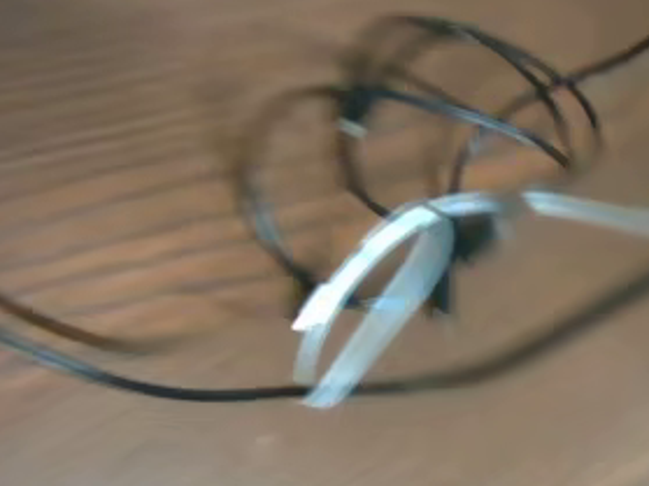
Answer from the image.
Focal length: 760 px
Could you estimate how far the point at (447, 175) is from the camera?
Maybe 0.396 m.
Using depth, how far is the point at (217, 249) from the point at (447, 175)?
Somewhere around 0.127 m.
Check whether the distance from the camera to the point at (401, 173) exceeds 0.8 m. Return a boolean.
False
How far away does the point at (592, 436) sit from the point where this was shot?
0.393 m, roughly.
